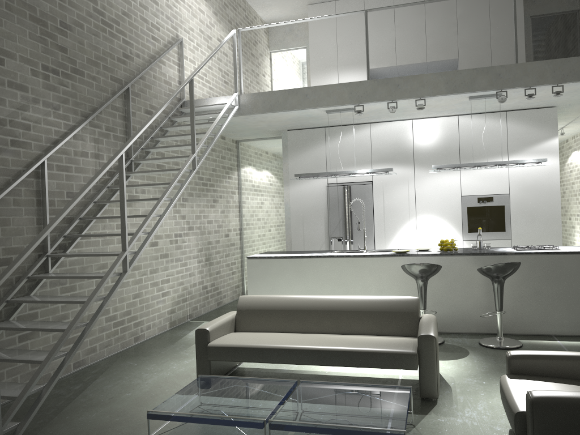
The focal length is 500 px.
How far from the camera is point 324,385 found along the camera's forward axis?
3.67 m

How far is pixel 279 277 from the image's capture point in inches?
265

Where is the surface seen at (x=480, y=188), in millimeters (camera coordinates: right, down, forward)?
(2959, -444, 7798)

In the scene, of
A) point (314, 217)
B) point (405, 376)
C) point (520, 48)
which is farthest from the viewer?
point (520, 48)

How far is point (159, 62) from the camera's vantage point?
274 inches

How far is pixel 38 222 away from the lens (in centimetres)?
474

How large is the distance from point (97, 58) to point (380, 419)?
4.84 m

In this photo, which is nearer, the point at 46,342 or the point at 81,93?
the point at 46,342

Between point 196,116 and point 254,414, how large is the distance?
15.5ft

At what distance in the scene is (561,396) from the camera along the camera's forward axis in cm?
255

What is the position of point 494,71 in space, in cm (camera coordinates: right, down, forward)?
(257, -184, 633)

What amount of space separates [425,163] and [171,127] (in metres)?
3.98

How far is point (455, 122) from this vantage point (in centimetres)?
789

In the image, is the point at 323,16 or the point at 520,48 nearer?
the point at 323,16

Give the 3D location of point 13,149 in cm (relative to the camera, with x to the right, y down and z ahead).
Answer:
(-247, -60, 449)

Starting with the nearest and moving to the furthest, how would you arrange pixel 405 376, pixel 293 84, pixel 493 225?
pixel 405 376
pixel 493 225
pixel 293 84

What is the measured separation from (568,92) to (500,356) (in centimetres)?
376

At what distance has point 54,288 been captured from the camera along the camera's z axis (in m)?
4.91

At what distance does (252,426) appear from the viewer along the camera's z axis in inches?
121

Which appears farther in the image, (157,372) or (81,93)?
(81,93)

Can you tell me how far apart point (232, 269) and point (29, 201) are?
4.87 metres

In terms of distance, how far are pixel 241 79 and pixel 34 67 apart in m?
3.09

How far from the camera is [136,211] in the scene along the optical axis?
631cm
